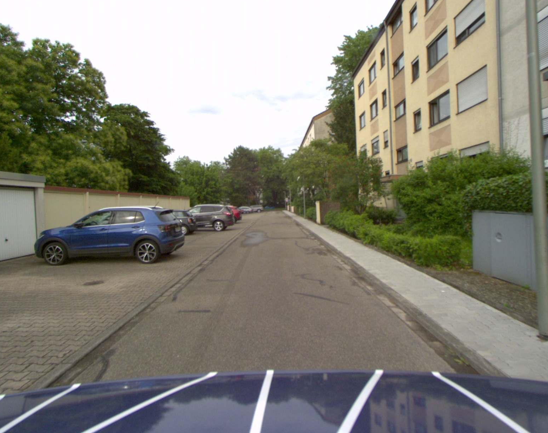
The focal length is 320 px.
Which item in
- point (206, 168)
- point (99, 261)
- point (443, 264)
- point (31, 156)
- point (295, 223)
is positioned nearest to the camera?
point (443, 264)

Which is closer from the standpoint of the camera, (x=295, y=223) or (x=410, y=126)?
(x=410, y=126)

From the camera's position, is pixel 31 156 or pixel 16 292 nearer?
pixel 16 292

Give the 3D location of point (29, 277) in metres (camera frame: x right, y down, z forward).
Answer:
(-6.15, 1.52, 8.11)

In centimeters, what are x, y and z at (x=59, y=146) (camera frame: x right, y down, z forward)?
(-1288, -422, 1914)

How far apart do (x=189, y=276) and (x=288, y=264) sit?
2727 mm

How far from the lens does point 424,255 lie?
245 inches

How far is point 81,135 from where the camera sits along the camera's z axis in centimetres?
2237

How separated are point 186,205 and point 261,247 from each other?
759 inches

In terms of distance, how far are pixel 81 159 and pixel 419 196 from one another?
62.5ft

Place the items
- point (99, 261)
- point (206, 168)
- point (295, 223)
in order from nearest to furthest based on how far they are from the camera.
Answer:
point (99, 261) → point (295, 223) → point (206, 168)

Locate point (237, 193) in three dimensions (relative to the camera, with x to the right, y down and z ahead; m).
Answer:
(-8.52, -5.49, 75.48)

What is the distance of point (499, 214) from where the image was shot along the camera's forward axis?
197 inches

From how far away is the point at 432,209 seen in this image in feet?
30.1

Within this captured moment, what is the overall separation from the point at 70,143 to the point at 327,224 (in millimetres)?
16122

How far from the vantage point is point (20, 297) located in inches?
253

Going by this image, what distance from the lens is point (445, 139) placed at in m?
14.4

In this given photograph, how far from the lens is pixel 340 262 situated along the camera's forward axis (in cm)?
895

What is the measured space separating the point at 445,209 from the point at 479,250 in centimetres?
305

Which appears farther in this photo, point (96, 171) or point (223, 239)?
point (96, 171)

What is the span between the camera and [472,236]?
19.3ft

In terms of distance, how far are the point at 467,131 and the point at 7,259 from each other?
16.6 metres

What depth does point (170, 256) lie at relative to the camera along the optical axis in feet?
33.8
